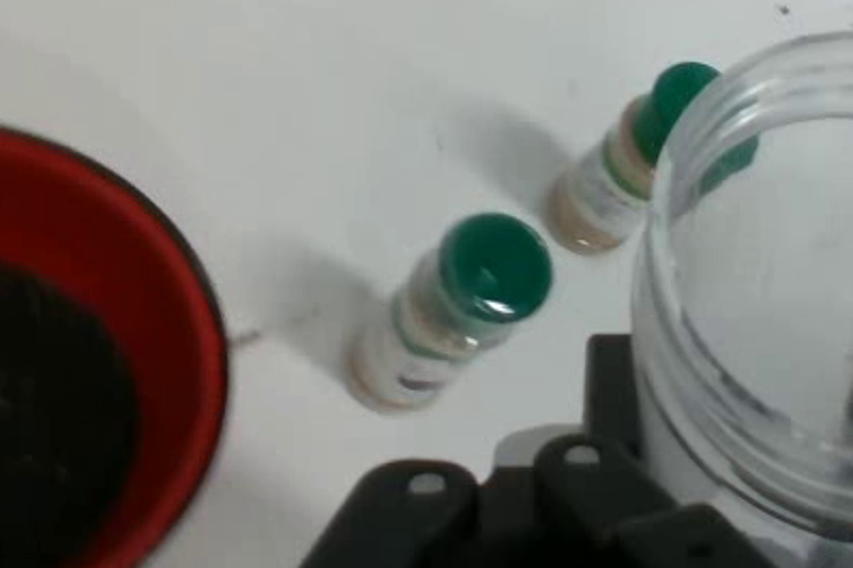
**Question:** If this photo were printed mirror-reversed across a two-page spread, which page would the bowl at (22, 200) be on, right or left?
**Answer:** Right

**Question:** To bring the bowl at (22, 200) to the middle of the view, should the viewport pan left or right?
**Answer:** Left

